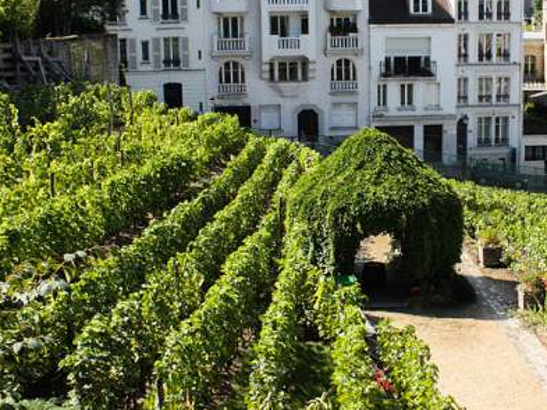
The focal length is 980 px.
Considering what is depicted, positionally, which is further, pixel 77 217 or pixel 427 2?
pixel 427 2

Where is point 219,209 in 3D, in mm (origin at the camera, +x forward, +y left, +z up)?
(28451, 1538, -115)

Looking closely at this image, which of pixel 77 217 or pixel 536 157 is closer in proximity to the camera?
pixel 77 217

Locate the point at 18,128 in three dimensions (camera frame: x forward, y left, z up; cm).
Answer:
(3027, 758, 230)

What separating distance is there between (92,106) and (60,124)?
4.77m

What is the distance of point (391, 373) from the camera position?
1730 centimetres

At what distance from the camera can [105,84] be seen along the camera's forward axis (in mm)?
43567

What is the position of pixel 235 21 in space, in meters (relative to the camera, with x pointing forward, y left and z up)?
(53.65, 2.03, 10.00)

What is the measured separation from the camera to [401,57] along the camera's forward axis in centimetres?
5449

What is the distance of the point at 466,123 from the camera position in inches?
2185

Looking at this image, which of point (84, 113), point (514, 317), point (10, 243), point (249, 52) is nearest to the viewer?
point (10, 243)

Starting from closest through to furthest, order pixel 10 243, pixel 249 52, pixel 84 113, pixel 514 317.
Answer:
pixel 10 243 → pixel 514 317 → pixel 84 113 → pixel 249 52

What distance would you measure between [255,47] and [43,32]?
11.9 metres

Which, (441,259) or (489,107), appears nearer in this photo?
(441,259)

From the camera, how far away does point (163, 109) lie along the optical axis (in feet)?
145

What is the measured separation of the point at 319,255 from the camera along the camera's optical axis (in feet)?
82.3

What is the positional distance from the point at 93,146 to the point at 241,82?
81.0 feet

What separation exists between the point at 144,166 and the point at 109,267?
9191 mm

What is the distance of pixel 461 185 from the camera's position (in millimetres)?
38734

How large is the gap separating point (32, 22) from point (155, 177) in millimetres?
14968

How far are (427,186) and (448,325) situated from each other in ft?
12.2

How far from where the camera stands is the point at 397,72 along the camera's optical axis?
5441 centimetres

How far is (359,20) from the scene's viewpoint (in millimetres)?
53259
